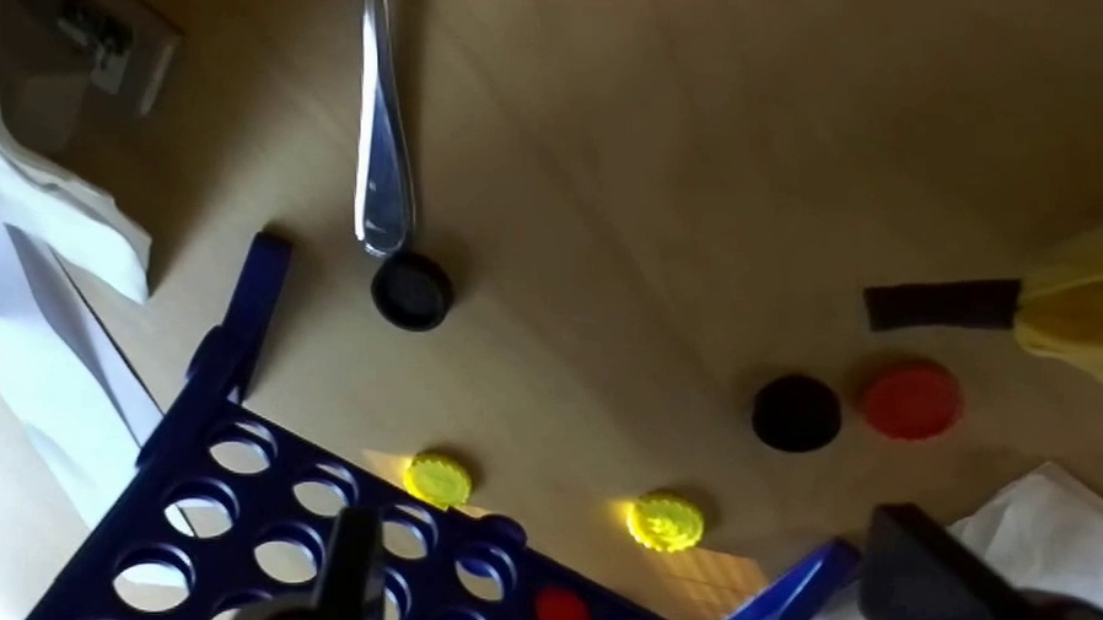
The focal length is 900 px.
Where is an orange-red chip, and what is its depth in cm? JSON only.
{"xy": [913, 399], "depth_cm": 31.4}
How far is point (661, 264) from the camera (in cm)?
31.2
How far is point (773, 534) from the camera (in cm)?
38.3
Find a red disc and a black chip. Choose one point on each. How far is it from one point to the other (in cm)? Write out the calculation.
Red disc: at (564, 616), depth: about 35.3 cm
Black chip: at (797, 411), depth: about 32.9 cm
Difference in the image plane: about 11.5 cm
Depth difference = 35.3 - 32.9 = 2.4 cm
Straight-line distance = sqrt(difference in the image plane^2 + depth difference^2) = sqrt(11.5^2 + 2.4^2) = 11.7 cm
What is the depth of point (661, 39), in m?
0.264
